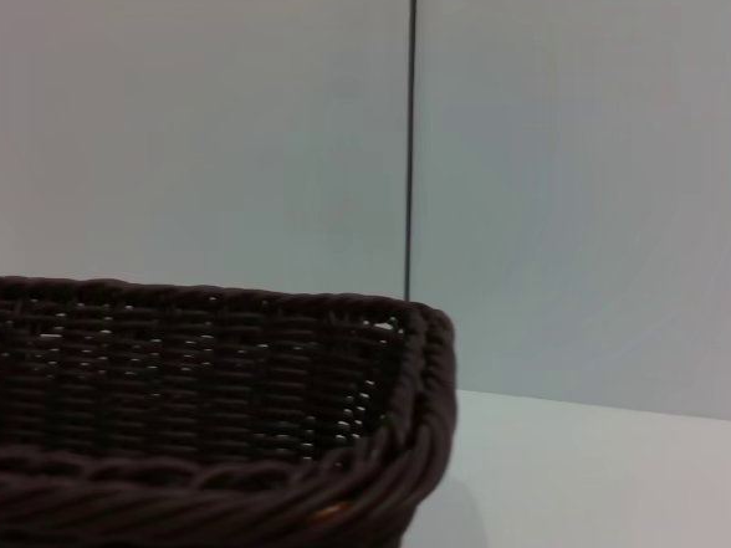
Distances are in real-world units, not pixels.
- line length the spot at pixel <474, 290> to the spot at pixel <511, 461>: 12 cm.
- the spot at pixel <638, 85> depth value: 44 cm.
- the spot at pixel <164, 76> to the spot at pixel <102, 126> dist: 6 cm.
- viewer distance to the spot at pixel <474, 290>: 51 cm.
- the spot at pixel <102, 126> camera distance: 54 cm.
